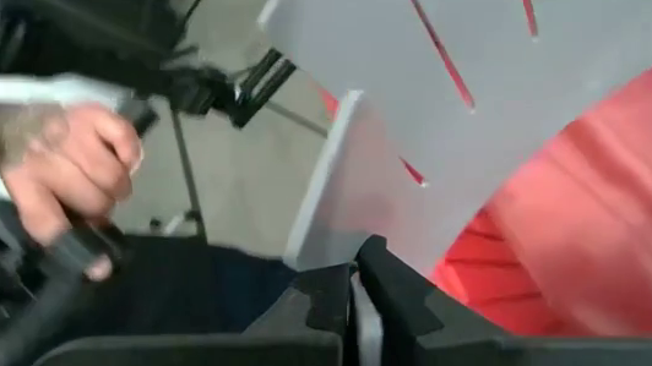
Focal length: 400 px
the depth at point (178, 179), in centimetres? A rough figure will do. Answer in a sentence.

From where the picture was taken, point (178, 179) is about 223 centimetres away.

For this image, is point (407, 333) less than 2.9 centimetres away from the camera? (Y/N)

N

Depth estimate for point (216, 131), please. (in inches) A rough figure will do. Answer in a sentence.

Point (216, 131) lies at roughly 83 inches from the camera.

